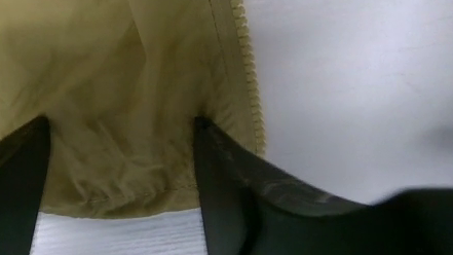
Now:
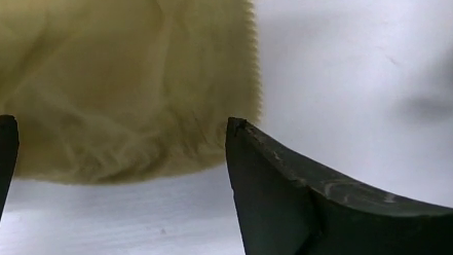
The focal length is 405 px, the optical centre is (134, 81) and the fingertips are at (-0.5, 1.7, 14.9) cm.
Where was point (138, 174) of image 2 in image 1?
[144, 208]
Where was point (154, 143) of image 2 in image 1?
[158, 175]
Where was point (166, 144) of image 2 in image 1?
[170, 176]
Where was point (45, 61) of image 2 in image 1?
[53, 95]
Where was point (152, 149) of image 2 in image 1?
[157, 181]
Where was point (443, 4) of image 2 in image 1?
out of view
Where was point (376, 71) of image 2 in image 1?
[393, 97]
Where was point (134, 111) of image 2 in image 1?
[136, 141]
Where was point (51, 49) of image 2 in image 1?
[58, 83]
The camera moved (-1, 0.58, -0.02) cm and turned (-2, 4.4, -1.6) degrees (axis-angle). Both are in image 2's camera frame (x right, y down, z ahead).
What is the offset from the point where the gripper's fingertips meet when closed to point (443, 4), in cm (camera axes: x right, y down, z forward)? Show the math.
In image 1: out of view, so can't triangulate
Depth ~ 13.9 cm
Right of the camera ~ 10.8 cm
Down from the camera ~ -2.7 cm
From the fingertips = (right, down, depth) - fingertips = (10.8, -2.7, 13.9) - (-0.5, 1.7, 14.9) = (11.3, -4.4, -1.0) cm
If I closed now, would that point be between the fingertips? no
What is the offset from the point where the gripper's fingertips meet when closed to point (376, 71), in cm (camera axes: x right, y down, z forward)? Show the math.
In image 1: (393, 97)
Lens distortion: small
Corrected for the turn = (393, 97) rotated by (2, -4.4, 1.6) degrees = (351, 89)
Parallax in x = 351 - 376 = -25 px
Pixels from centre = 351 - 134 = 217 px
Depth = (focal length * move right - pixels from centre * move ahead) / parallax = (405 * (-1) - 217 * (-0.02)) / (-25) = (-405 - (-4.34)) / (-25) = -400.66 / (-25) = 16.0 cm
Right of the camera = (x - centre x) * depth / focal length = (376 - 134) * 16.0 / 405 = 9.6 cm
Down from the camera = (y - centre y) * depth / focal length = (71 - 81) * 16.0 / 405 = -0.4 cm
From the fingertips = (right, down, depth) - fingertips = (9.6, -0.4, 16.0) - (-0.5, 1.7, 14.9) = (10.1, -2.1, 1.1) cm
If I closed now, would that point be between the fingertips? no
